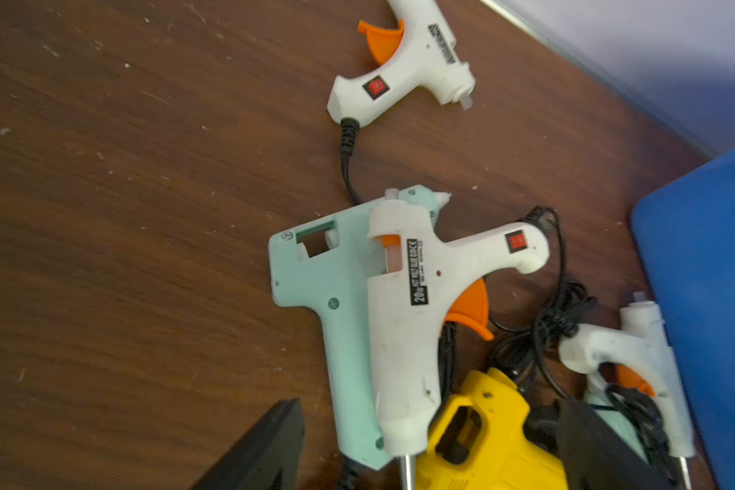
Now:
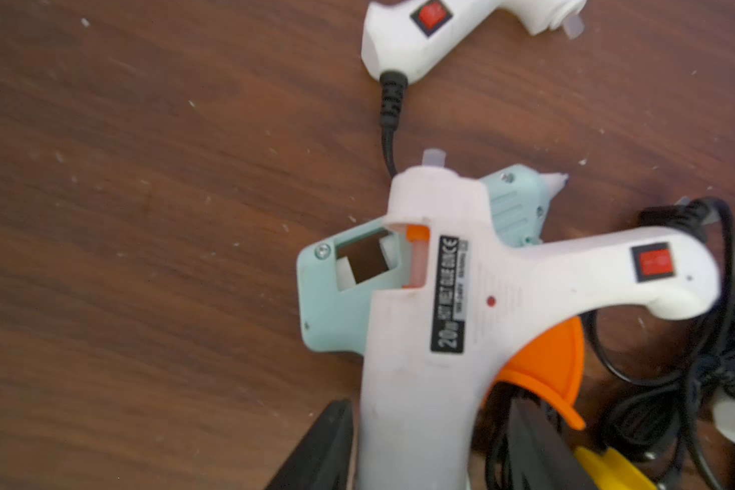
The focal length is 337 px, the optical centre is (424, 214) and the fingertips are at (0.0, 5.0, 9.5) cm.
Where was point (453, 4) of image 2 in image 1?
[390, 82]
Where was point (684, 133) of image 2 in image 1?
[539, 174]
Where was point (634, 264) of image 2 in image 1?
[507, 243]
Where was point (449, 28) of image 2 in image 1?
[387, 96]
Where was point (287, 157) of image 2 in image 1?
[272, 169]
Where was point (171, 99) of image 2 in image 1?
[188, 122]
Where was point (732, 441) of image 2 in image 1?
[571, 370]
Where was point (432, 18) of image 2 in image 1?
[376, 88]
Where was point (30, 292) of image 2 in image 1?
[70, 251]
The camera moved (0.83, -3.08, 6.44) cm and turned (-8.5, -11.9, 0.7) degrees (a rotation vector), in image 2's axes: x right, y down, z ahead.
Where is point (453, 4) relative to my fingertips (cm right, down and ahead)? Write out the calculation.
Match in image 1: (390, 82)
Lens distortion: small, but non-square pixels can throw off triangulation
Depth by eye: about 13.5 cm
Right of the camera: about 1.2 cm
Down from the camera: about -7.9 cm
Offset = (right, down, depth) - fingertips = (1.2, -7.9, 13.5) - (0.0, 5.0, 9.5) = (1.2, -12.9, 4.0) cm
Between the fingers? no
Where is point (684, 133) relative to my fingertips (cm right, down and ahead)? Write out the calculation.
Match in image 1: (539, 174)
Lens distortion: small
Corrected for the turn = (539, 174) rotated by (8.5, 11.9, -0.7) degrees = (629, 113)
Shift in x = 629 - 684 = -55 px
Pixels from centre = 629 - 424 = 205 px
Depth = (focal length * move right - pixels from centre * move ahead) / shift = (337 * 0.83 - 205 * 6.44) / (-55) = (279.71 - 1320.2) / (-55) = -1040.49 / (-55) = 18.9 cm
Right of the camera: about 14.6 cm
Down from the camera: about -4.3 cm
Offset = (right, down, depth) - fingertips = (14.6, -4.3, 18.9) - (0.0, 5.0, 9.5) = (14.6, -9.3, 9.4) cm
Between the fingers? no
